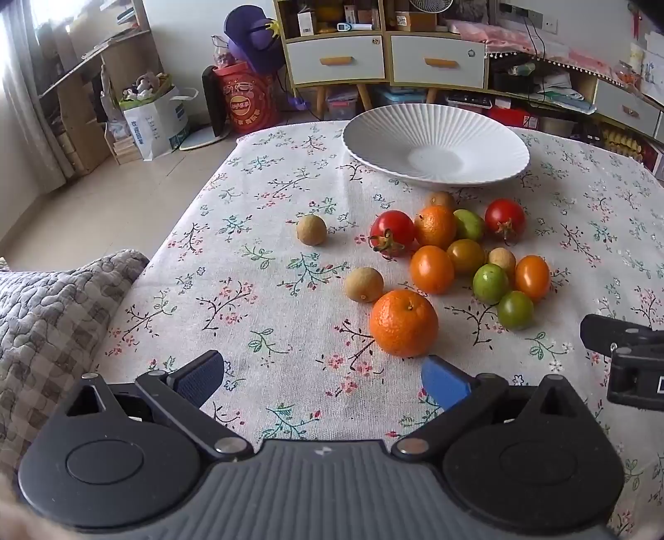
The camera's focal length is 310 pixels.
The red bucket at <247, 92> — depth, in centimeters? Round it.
~110 centimeters.
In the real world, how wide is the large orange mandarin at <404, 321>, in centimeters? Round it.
~4 centimeters.
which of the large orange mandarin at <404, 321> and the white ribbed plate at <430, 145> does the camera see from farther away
The white ribbed plate.
